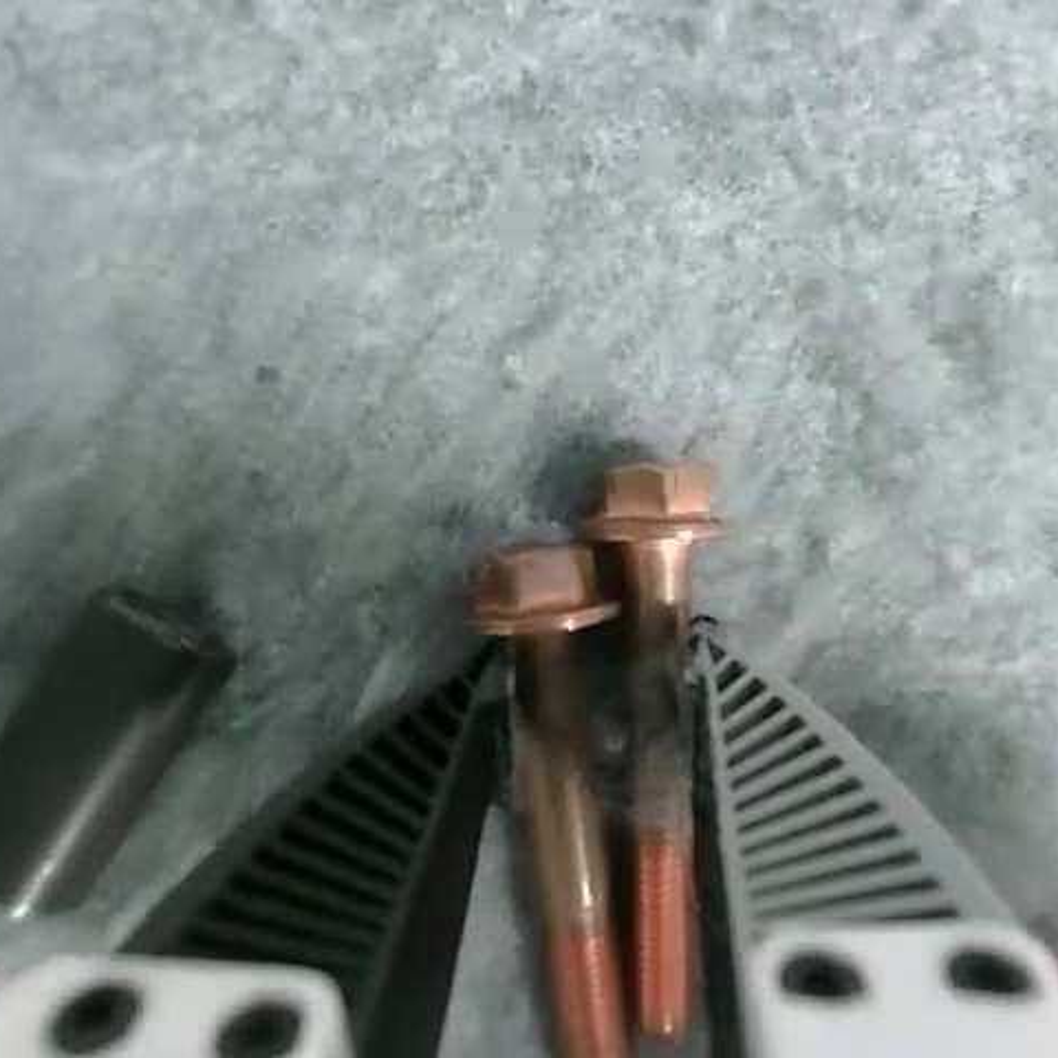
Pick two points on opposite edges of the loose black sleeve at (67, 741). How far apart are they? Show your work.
Actual size ≈ 1.7 cm
Edges: (16, 708), (150, 796)
Size in the image = √((150 - 16)² + (796 - 708)²) = 160 px
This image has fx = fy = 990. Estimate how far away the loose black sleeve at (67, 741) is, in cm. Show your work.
Depth = focal length × actual size / size in the image = 990 × 1.7 / 160 = 10.5 cm
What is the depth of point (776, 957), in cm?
7.5
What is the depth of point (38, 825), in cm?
10.4
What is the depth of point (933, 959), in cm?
7.3
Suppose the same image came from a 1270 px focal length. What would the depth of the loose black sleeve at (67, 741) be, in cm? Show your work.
Depth = focal length × actual size / size in the image = 1270 × 1.7 / 160 = 13.5 cm
